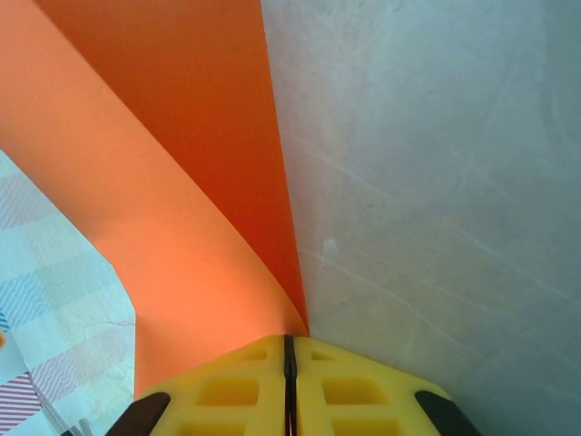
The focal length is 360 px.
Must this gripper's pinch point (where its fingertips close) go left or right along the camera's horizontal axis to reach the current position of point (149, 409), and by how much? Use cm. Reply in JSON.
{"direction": "left", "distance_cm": 2.4}

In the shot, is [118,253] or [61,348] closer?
[118,253]

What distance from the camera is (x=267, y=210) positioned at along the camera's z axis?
81 mm

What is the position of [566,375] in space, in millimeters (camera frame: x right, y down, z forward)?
(41, 23, 51)

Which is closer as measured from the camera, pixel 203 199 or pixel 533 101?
pixel 533 101

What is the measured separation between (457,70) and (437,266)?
3.0 centimetres

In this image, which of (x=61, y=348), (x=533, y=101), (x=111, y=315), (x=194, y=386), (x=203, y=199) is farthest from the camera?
(x=61, y=348)

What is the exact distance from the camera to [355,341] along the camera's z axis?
0.08 meters

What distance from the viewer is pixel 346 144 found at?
62 millimetres

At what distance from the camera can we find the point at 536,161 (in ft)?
0.15

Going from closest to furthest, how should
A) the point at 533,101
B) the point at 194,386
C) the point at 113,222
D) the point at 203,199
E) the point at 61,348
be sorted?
the point at 533,101
the point at 194,386
the point at 203,199
the point at 113,222
the point at 61,348

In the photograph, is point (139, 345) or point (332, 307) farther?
point (139, 345)

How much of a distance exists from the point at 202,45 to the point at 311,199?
4.0 centimetres

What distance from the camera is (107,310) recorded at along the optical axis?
18.9 centimetres

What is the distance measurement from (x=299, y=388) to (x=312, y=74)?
56 millimetres

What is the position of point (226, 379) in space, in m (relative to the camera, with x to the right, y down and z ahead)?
(-0.012, 0.031, 0.069)

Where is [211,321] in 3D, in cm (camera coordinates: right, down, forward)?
(-2.4, 3.3, 11.6)

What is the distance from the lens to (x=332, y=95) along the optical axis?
0.200 feet

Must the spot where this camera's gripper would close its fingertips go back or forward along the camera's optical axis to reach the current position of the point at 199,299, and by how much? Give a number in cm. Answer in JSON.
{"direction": "forward", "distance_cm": 2.3}

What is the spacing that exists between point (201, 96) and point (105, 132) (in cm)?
5.3

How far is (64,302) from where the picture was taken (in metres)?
0.25

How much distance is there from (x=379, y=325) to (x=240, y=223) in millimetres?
39

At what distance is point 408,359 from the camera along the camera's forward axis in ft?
0.23

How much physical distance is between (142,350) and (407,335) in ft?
0.45

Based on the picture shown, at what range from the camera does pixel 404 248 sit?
0.06m

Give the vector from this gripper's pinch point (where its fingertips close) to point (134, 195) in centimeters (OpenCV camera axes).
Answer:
(-5.2, -4.3, 2.6)

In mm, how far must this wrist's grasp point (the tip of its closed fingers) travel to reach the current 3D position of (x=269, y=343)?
13
